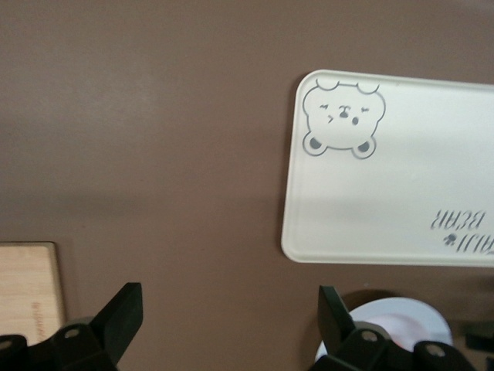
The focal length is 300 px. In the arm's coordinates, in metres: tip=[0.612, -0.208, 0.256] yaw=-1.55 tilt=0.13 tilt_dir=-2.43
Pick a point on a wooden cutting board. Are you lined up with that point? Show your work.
Wooden cutting board: pixel (32, 308)
Where the gripper would land: (226, 198)
Gap right in the image ≈ -0.278 m
Gap up in the image ≈ -0.146 m
Image right, in the arm's axes = (cos(yaw), sin(yaw)) = (cos(-1.55), sin(-1.55)) = (0.021, -1.000)
Image up, in the arm's axes = (-sin(yaw), cos(yaw)) = (1.000, 0.021)
Move = gap right · image right + gap up · image up = -0.278 · (0.021, -1.000) + (-0.146) · (1.000, 0.021) = (-0.152, 0.275) m
Target = tip + move = (0.612, -0.208) + (-0.152, 0.275) = (0.460, 0.067) m
Distance to move = √((-0.152)² + 0.275²) = 0.314 m
Lined up (within 0.02 m)? 0.314 ≥ 0.02, so no
